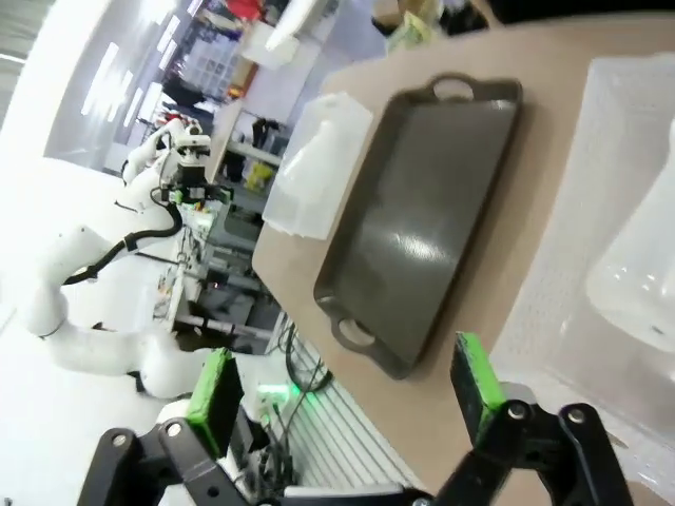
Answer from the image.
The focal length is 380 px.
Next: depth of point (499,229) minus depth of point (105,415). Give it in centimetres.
approx. -240.5 cm
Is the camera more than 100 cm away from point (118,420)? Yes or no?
yes
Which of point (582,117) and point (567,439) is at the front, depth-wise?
point (567,439)
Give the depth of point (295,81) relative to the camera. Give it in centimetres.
approx. 434.5 cm
